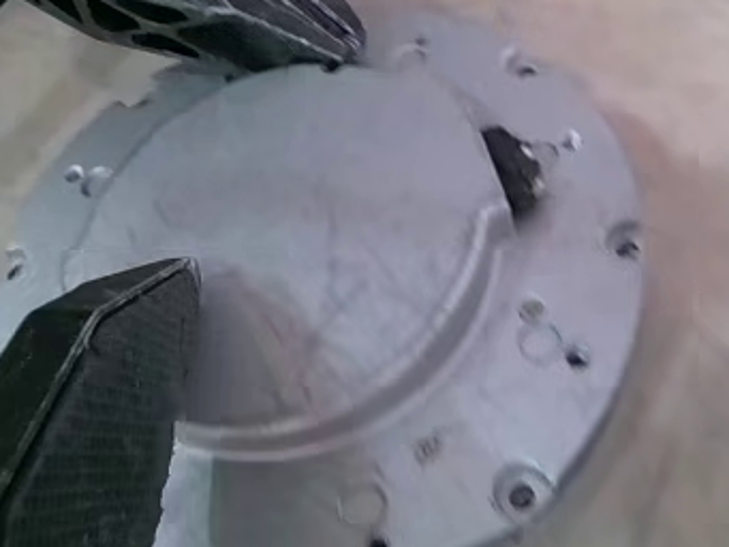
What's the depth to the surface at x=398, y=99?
Around 4.5 inches
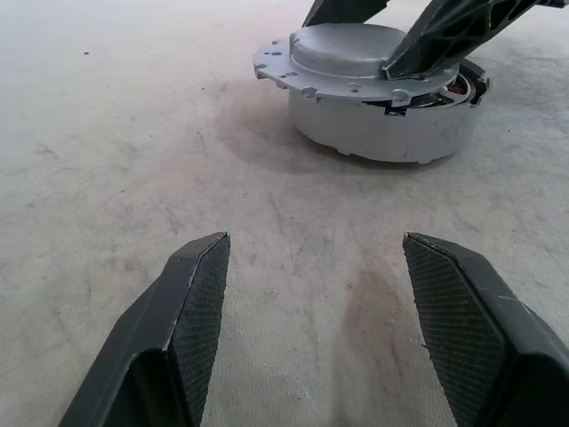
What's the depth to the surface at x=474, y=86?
Around 6.0 inches
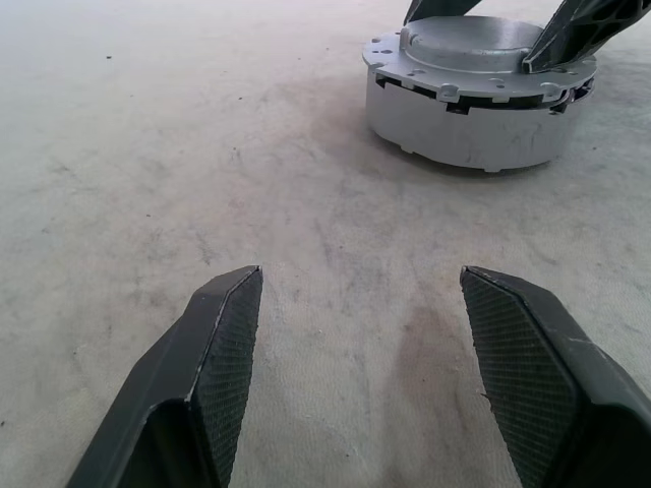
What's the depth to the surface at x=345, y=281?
Around 4.5 inches
